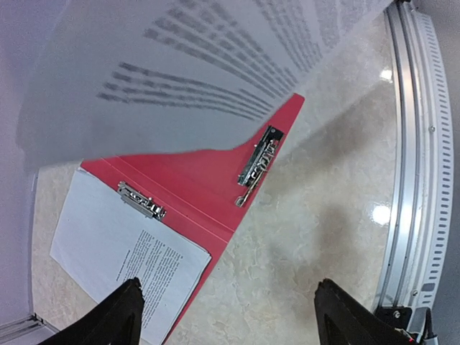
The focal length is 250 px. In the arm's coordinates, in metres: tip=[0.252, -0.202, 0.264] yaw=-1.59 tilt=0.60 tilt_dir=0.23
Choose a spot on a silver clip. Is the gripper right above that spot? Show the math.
Silver clip: at (131, 197)
Going straight down, the gripper lands at: (258, 231)
Offset right in the image ≈ -0.208 m
Offset up in the image ≈ 0.047 m
Image right, in the arm's axes = (cos(yaw), sin(yaw)) = (cos(-1.59), sin(-1.59)) = (-0.019, -1.000)
Image up, in the arm's axes = (-sin(yaw), cos(yaw)) = (1.000, -0.019)
Move = offset right · image right + offset up · image up = -0.208 · (-0.019, -1.000) + 0.047 · (1.000, -0.019) = (0.051, 0.207) m
New position = tip + move = (0.252, -0.202) + (0.051, 0.207) = (0.303, 0.005) m
Distance to move = √(0.051² + 0.207²) = 0.213 m
Lined up (within 0.02 m)? 0.213 ≥ 0.02, so no
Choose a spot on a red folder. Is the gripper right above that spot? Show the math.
Red folder: at (195, 186)
Going straight down, the gripper lands at: (258, 231)
Offset right in the image ≈ -0.096 m
Offset up in the image ≈ 0.066 m
Image right, in the arm's axes = (cos(yaw), sin(yaw)) = (cos(-1.59), sin(-1.59)) = (-0.019, -1.000)
Image up, in the arm's axes = (-sin(yaw), cos(yaw)) = (1.000, -0.019)
Move = offset right · image right + offset up · image up = -0.096 · (-0.019, -1.000) + 0.066 · (1.000, -0.019) = (0.068, 0.095) m
New position = tip + move = (0.252, -0.202) + (0.068, 0.095) = (0.320, -0.107) m
Distance to move = √(0.068² + 0.095²) = 0.117 m
Lined up (within 0.02 m)? 0.117 ≥ 0.02, so no
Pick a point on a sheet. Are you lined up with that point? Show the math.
Sheet: at (106, 244)
Going straight down, the gripper lands at: (258, 231)
Offset right in the image ≈ -0.264 m
Offset up in the image ≈ -0.040 m
Image right, in the arm's axes = (cos(yaw), sin(yaw)) = (cos(-1.59), sin(-1.59)) = (-0.019, -1.000)
Image up, in the arm's axes = (-sin(yaw), cos(yaw)) = (1.000, -0.019)
Move = offset right · image right + offset up · image up = -0.264 · (-0.019, -1.000) + (-0.040) · (1.000, -0.019) = (-0.035, 0.265) m
New position = tip + move = (0.252, -0.202) + (-0.035, 0.265) = (0.217, 0.063) m
Distance to move = √((-0.035)² + 0.265²) = 0.267 m
Lined up (within 0.02 m)? 0.267 ≥ 0.02, so no
